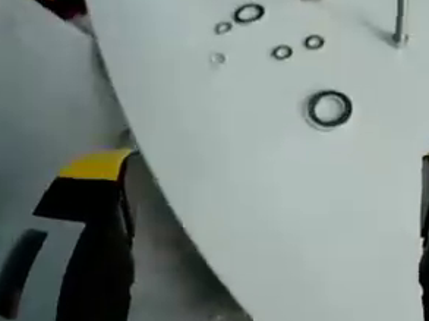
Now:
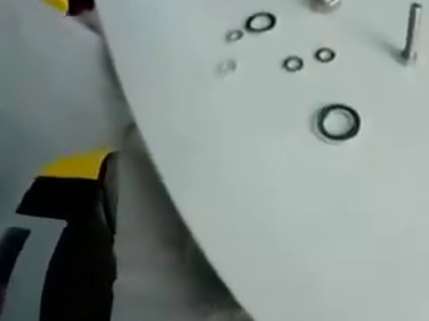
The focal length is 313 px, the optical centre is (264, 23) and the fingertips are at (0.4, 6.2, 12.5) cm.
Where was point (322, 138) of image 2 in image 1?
[314, 125]
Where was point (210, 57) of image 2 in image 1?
[200, 51]
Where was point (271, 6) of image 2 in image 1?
out of view
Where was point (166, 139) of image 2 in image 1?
[158, 136]
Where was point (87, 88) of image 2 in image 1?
[81, 86]
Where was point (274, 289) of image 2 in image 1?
[271, 285]
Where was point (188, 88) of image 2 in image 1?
[178, 82]
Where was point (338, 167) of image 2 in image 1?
[330, 156]
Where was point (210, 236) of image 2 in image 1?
[204, 232]
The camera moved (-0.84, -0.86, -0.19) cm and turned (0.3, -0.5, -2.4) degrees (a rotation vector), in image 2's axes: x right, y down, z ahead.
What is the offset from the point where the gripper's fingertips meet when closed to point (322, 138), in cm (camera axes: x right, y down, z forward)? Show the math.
Same point in image 1: (314, 125)
Lens distortion: small
With the camera's turn undone = (314, 125) rotated by (-0.3, 0.5, 2.4) degrees = (313, 129)
Disparity in x = 313 − 322 = -9 px, too small to triangulate
Depth ≈ 21.8 cm
Right of the camera ≈ 4.4 cm
Down from the camera ≈ 8.6 cm
From the fingertips = (right, down, depth) − fingertips = (4.4, 8.6, 21.8) − (0.4, 6.2, 12.5) = (4.0, 2.4, 9.3) cm
Would the fingertips close on that exact spot? no
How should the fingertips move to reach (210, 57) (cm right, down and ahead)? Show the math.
Same point in image 1: (200, 51)
Lens distortion: small
With the camera's turn undone = (200, 51) rotated by (-0.3, 0.5, 2.4) degrees = (202, 50)
Disparity in x = 202 − 210 = -8 px, too small to triangulate
Depth ≈ 31.3 cm
Right of the camera = (x − centre x) × depth ÷ focal length = (210 − 264) × 31.3 ÷ 313 = -5.4 cm
Down from the camera = (y − centre y) × depth ÷ focal length = (57 − 23) × 31.3 ÷ 313 = 3.4 cm
From the fingertips = (right, down, depth) − fingertips = (-5.4, 3.4, 31.3) − (0.4, 6.2, 12.5) = (-5.8, -2.8, 18.8) cm
Would the fingertips close on that exact spot? no
